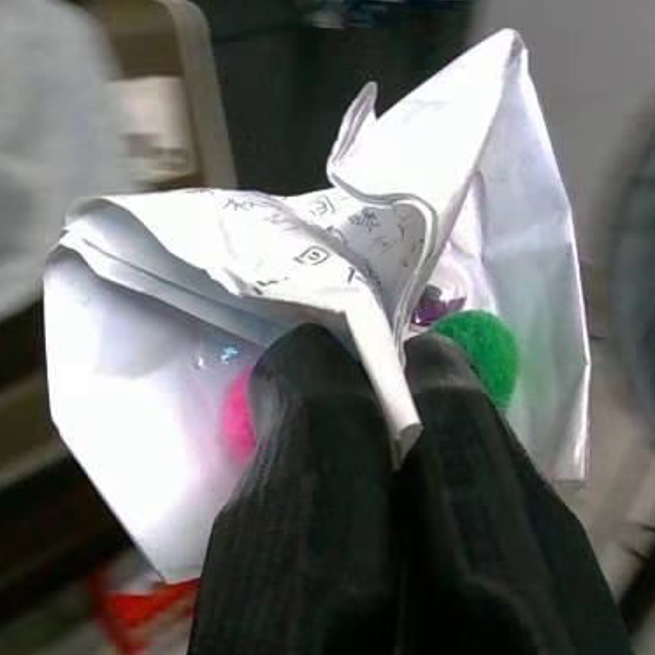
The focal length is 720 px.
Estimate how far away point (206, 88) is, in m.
0.382
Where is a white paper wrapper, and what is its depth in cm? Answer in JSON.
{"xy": [169, 285], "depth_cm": 10.9}
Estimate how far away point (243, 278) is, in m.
0.100
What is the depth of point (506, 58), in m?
0.122
